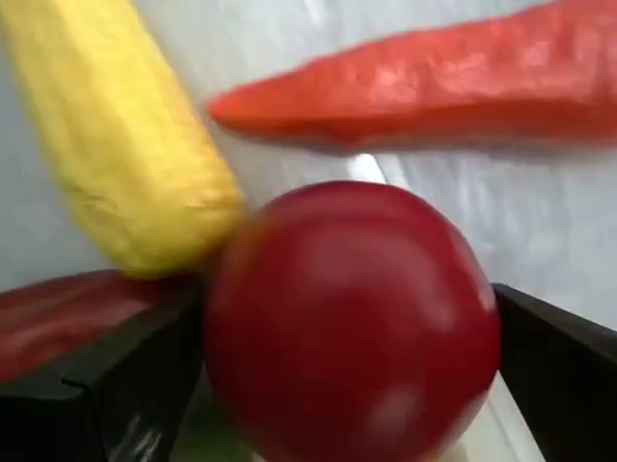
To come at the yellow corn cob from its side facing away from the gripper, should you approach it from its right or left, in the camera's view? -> left
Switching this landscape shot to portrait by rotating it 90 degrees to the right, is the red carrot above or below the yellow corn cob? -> below
